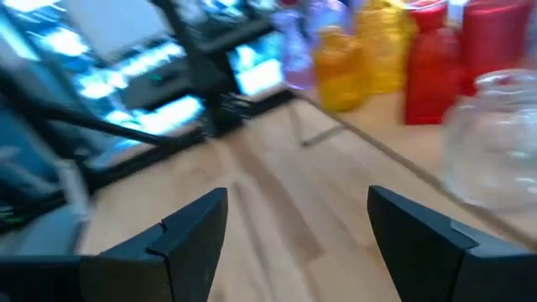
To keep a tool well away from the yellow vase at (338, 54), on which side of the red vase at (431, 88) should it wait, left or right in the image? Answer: right
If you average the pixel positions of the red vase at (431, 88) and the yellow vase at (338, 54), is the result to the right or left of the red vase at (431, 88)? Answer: left
